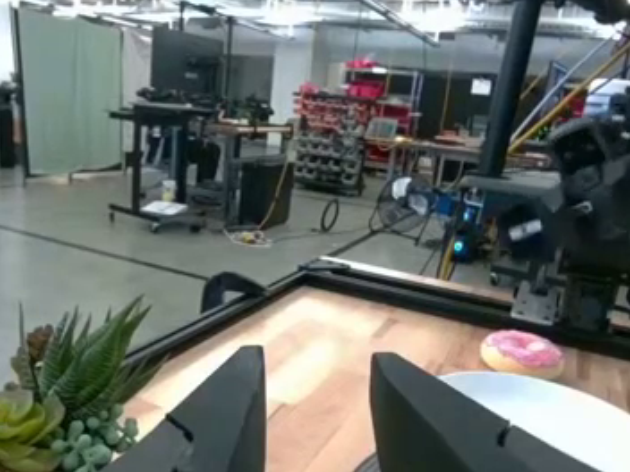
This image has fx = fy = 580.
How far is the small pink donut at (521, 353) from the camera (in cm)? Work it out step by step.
Real size ≈ 8.9 cm
Opposite edges: (480, 346), (563, 359)
Size in the image = sqrt((563 - 480)^2 + (359 - 346)^2) = 84 px
Distance from the camera = focal length * real size / size in the image = 580 * 8.9 / 84 = 61.5 cm
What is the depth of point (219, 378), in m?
0.091
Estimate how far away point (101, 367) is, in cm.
34.6
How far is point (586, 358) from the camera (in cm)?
69.3
